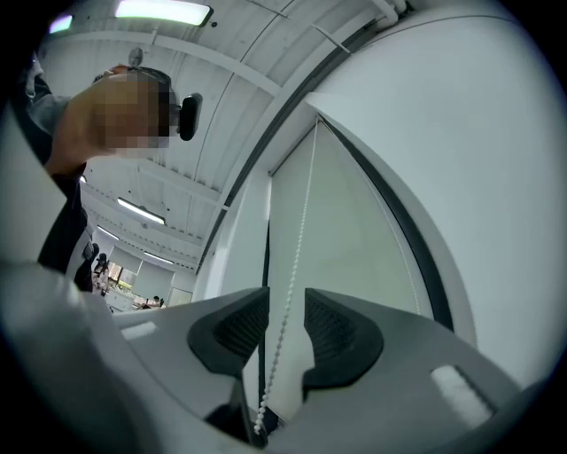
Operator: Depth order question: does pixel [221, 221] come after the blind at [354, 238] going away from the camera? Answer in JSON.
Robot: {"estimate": true}
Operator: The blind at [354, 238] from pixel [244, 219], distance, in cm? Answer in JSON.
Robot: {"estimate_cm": 69.6}
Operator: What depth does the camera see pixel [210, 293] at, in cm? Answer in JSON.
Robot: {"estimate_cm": 116.7}
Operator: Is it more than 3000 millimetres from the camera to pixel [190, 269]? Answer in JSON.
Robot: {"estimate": true}
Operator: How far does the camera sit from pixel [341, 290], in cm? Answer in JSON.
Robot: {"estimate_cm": 38.6}
